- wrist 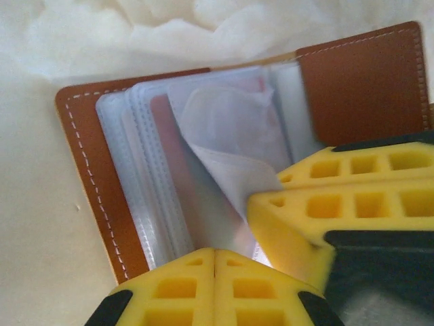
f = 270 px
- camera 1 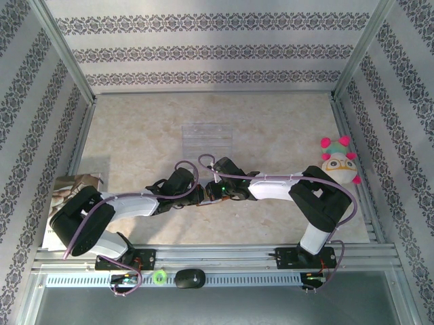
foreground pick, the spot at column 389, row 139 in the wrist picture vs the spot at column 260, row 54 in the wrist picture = the spot at column 389, row 139 in the wrist picture
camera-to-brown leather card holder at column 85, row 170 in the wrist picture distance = 8.3 cm
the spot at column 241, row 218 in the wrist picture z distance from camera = 10.6 cm
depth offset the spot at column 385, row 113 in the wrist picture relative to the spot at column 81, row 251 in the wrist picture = 5.0 cm
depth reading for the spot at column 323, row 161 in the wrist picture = 9.8 cm
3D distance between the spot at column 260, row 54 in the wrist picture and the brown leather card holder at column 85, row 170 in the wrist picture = 9.3 cm
